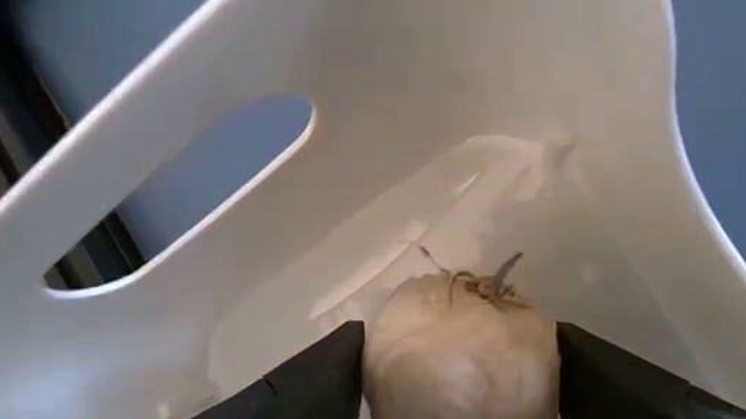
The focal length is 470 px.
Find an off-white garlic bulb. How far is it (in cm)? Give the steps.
Position in the image: (462, 376)
Edge pixels: (368, 409), (558, 370)
Apparent size = sqrt((558 - 368)^2 + (409 - 370)^2) = 194 px
Actual size ≈ 4.0 cm
Distance = focal length * actual size / apparent size = 470 * 4.0 / 194 = 9.7 cm
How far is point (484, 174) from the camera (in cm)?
12.3
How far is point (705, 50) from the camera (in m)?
0.11
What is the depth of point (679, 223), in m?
0.11
